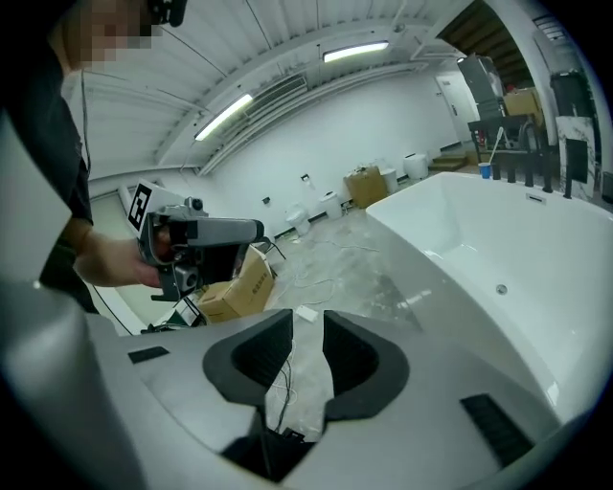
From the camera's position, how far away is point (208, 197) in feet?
10.28

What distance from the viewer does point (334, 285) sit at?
1335 mm

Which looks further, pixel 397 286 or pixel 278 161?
pixel 278 161

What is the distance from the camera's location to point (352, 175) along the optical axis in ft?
8.75

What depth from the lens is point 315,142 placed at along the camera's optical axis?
296.0 centimetres

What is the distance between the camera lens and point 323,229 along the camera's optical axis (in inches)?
112.94

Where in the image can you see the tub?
[479, 239]

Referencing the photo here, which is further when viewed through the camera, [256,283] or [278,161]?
[278,161]

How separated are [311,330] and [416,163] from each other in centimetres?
358.8

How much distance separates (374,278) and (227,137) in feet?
12.94

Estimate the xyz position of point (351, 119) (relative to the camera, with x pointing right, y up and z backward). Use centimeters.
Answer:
(100.1, 274.2, -265.4)

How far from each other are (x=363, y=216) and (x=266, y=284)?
186.9 centimetres

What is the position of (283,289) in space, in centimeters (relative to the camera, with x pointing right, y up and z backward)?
(-30.3, -60.7, -172.3)

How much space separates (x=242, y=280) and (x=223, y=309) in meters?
0.35

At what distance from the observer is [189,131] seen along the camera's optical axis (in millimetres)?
1830

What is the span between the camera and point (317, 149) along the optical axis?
303.2cm

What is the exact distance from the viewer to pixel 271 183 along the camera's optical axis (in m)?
3.43

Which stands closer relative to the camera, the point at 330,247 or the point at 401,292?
the point at 401,292
